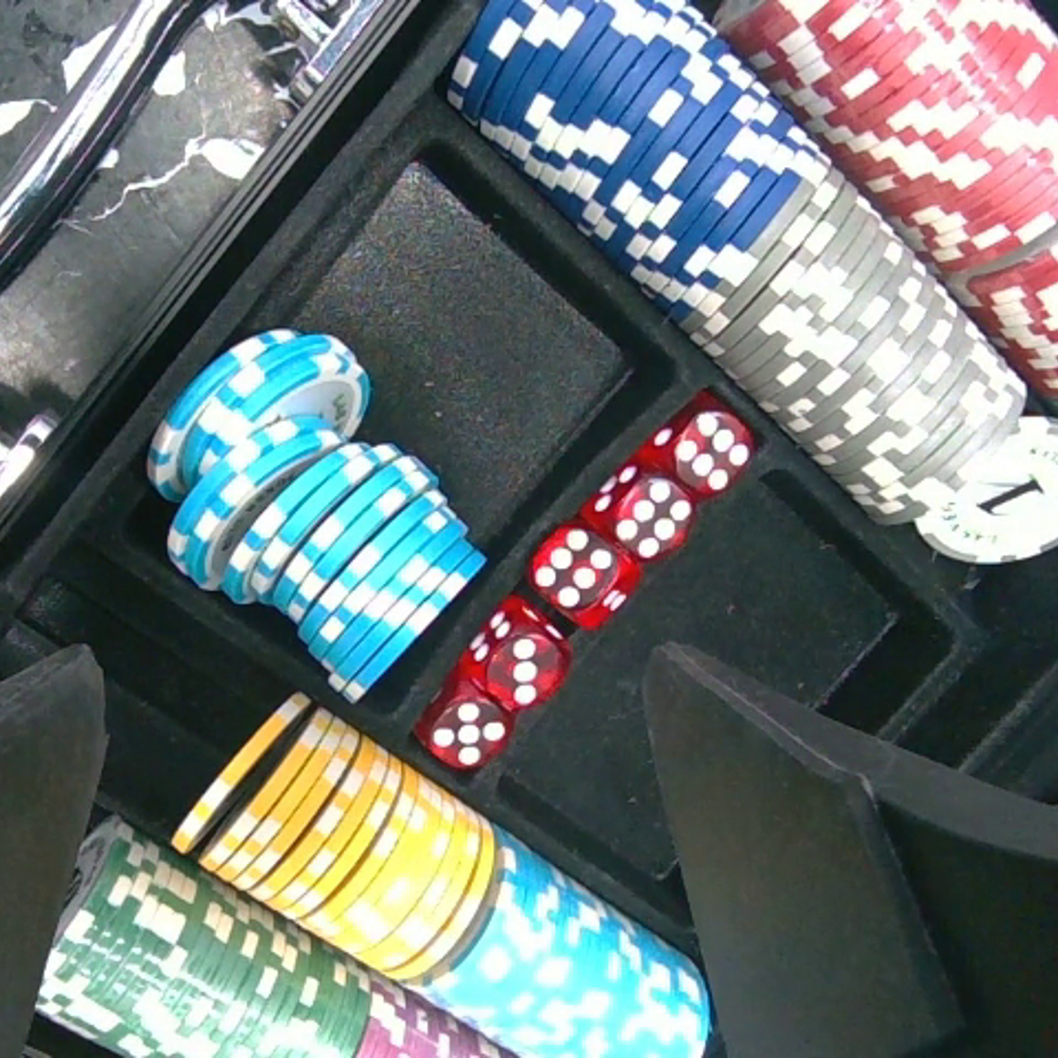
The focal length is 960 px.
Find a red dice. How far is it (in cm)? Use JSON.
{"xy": [585, 574], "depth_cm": 19.7}
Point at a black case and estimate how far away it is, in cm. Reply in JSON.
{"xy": [391, 243], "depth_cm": 19.2}
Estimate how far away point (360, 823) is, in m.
0.185
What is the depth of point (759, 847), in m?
0.103
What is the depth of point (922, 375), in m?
0.178
